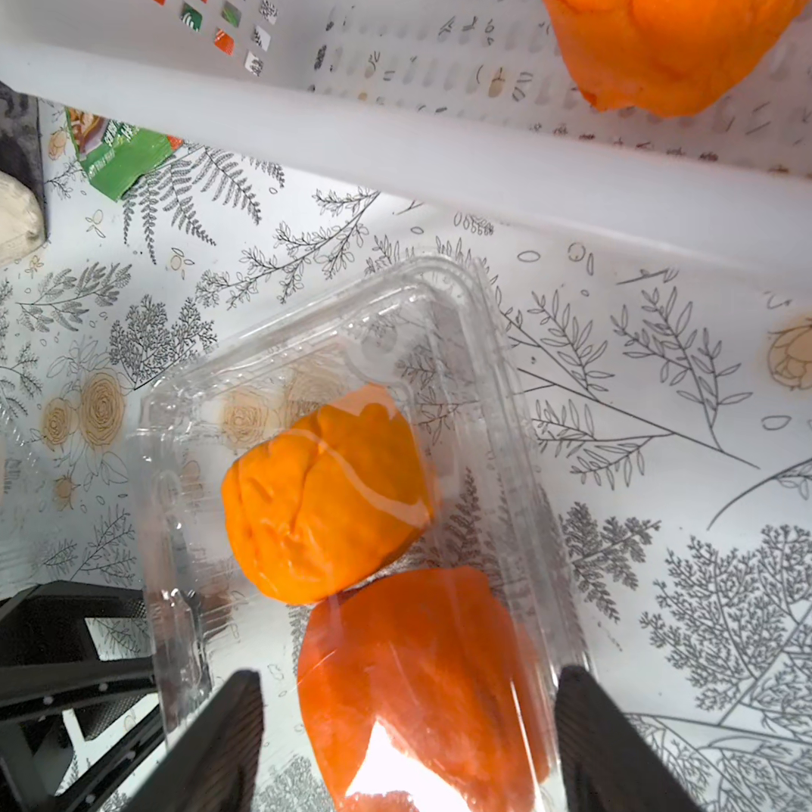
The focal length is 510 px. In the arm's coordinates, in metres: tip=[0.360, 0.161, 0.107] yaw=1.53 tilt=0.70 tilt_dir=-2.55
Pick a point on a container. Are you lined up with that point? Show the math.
Container: at (402, 332)
Going straight down, the gripper lands at: (523, 582)
Gap right in the image ≈ -0.047 m
Gap up in the image ≈ 0.087 m
Image right, in the arm's axes = (cos(yaw), sin(yaw)) = (cos(1.53), sin(1.53)) = (0.041, 0.999)
Image up, in the arm's axes = (-sin(yaw), cos(yaw)) = (-0.999, 0.041)
Move = gap right · image right + gap up · image up = -0.047 · (0.041, 0.999) + 0.087 · (-0.999, 0.041) = (-0.089, -0.043) m
Goal = tip + move = (0.360, 0.161) + (-0.089, -0.043) = (0.271, 0.118) m
Distance to move = √((-0.089)² + (-0.043)²) = 0.099 m
Lined up (within 0.02 m)? 0.099 ≥ 0.02, so no
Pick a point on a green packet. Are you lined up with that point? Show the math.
Green packet: at (119, 149)
Going straight down, the gripper lands at: (523, 582)
Gap right in the image ≈ -0.214 m
Gap up in the image ≈ 0.194 m
Image right, in the arm's axes = (cos(yaw), sin(yaw)) = (cos(1.53), sin(1.53)) = (0.041, 0.999)
Image up, in the arm's axes = (-sin(yaw), cos(yaw)) = (-0.999, 0.041)
Move = gap right · image right + gap up · image up = -0.214 · (0.041, 0.999) + 0.194 · (-0.999, 0.041) = (-0.203, -0.206) m
Goal = tip + move = (0.360, 0.161) + (-0.203, -0.206) = (0.157, -0.045) m
Distance to move = √((-0.203)² + (-0.206)²) = 0.289 m
Lined up (within 0.02 m)? 0.289 ≥ 0.02, so no
